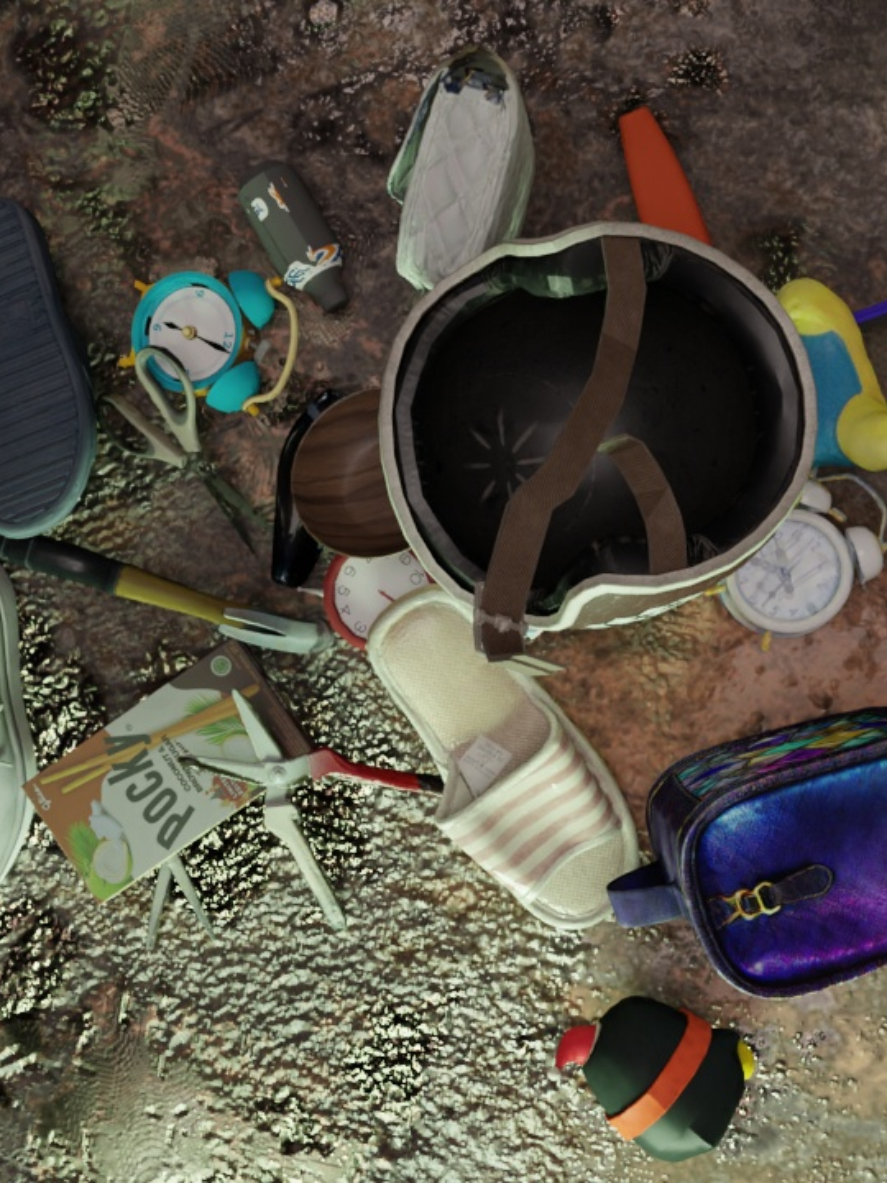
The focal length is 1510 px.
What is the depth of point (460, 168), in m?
0.915
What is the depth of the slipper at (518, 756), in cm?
101.0
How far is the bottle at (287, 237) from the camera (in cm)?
104.4
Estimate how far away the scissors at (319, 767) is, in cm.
104.9
